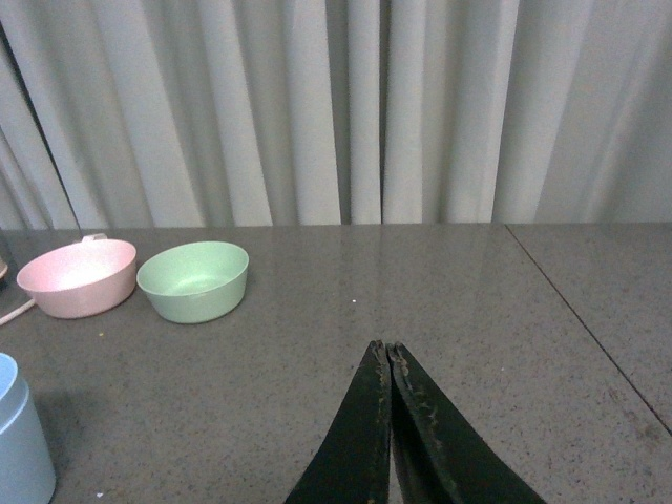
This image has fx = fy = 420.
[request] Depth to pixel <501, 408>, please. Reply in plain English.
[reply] It's about 333 millimeters away.
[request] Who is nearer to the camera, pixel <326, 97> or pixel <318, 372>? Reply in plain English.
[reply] Pretty sure it's pixel <318, 372>.
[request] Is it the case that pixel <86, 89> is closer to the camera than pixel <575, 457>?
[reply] No
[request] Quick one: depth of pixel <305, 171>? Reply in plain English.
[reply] I'd say 618 millimeters.
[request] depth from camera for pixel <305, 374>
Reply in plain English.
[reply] That's 371 millimeters.
